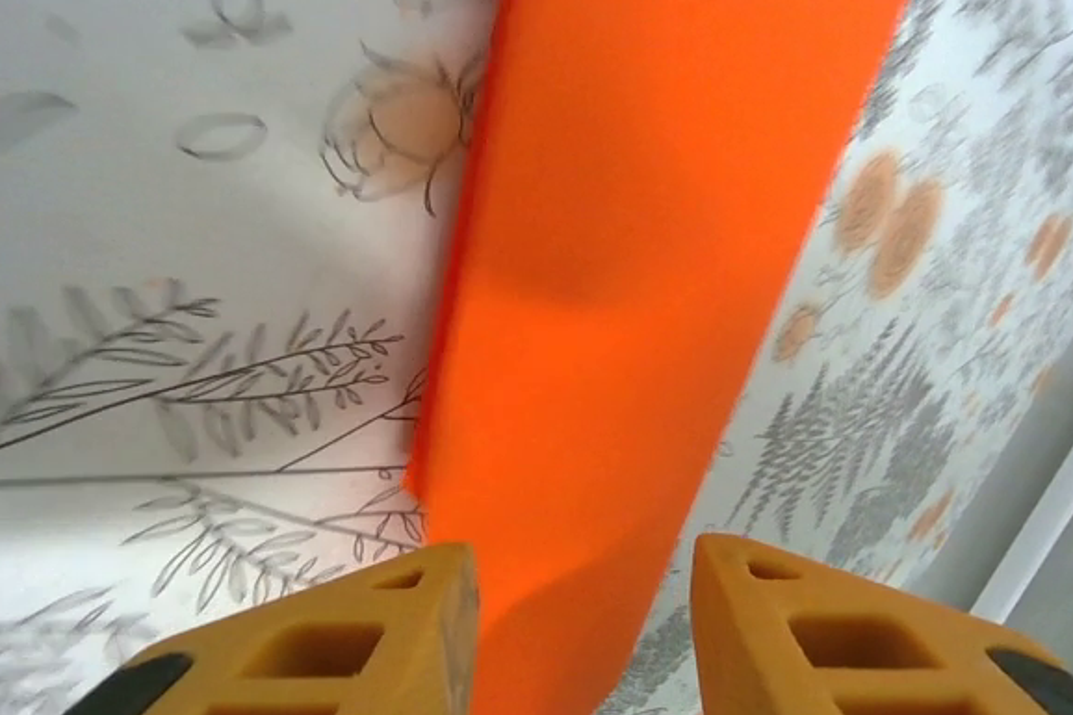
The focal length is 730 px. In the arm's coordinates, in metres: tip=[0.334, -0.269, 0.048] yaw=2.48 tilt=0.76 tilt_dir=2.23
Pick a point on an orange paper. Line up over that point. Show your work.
Orange paper: pixel (698, 17)
Where the gripper would land: (435, 435)
Gap right in the picture ~ 0.050 m
Gap up in the picture ~ 0.055 m
Picture right, in the arm's axes = (cos(yaw), sin(yaw)) = (cos(2.48), sin(2.48)) = (-0.789, 0.614)
Picture up, in the arm's axes = (-sin(yaw), cos(yaw)) = (-0.614, -0.789)
Move = gap right * picture right + gap up * picture up = 0.050 * (-0.789, 0.614) + 0.055 * (-0.614, -0.789) = (-0.073, -0.013) m
Target = tip + move = (0.334, -0.269) + (-0.073, -0.013) = (0.261, -0.282) m
Distance to move = sqrt((-0.073)**2 + (-0.013)**2) = 0.074 m
Lined up before moving (within 0.02 m)? 0.074 >= 0.02, so no
